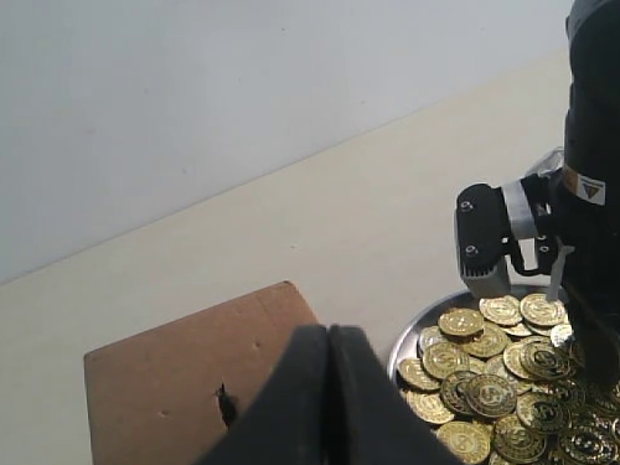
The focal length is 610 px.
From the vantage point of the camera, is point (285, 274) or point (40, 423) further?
point (285, 274)

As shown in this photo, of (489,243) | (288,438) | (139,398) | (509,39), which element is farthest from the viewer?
(509,39)

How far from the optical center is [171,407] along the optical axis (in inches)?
12.92

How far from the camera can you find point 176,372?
34.8 centimetres

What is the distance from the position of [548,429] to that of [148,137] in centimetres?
47.7

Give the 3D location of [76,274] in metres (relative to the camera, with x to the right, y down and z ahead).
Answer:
(-0.240, 0.043, 0.641)

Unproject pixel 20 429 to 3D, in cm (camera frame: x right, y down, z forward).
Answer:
(-21.9, 14.9, 48.1)

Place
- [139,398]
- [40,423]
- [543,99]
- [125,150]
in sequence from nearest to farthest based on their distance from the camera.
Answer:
[139,398] < [40,423] < [125,150] < [543,99]

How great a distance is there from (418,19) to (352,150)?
19.0cm

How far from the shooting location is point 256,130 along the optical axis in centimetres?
72.4

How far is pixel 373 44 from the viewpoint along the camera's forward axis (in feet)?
2.481

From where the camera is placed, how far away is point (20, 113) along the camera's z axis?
58.3cm

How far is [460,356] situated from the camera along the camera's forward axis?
1.493 feet

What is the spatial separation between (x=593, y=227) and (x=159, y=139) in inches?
18.38

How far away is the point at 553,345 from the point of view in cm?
45.1

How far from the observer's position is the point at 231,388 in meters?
0.332

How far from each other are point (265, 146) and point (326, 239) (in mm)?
178

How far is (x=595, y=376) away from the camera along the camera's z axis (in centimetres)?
41.3

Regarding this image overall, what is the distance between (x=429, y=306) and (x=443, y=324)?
0.78 inches

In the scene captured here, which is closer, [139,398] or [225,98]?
[139,398]

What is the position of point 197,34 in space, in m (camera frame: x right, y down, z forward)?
(-0.117, -0.207, 0.635)

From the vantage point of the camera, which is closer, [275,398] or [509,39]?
[275,398]

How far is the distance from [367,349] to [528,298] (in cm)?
42.0
